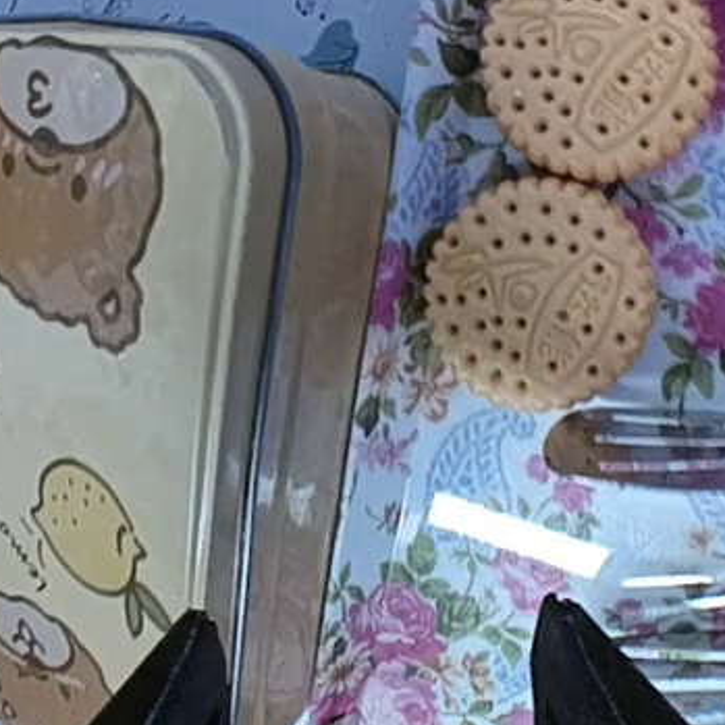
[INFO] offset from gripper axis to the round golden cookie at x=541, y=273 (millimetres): right: 32 / up: 30
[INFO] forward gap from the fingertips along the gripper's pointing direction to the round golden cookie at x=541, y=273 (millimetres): 61
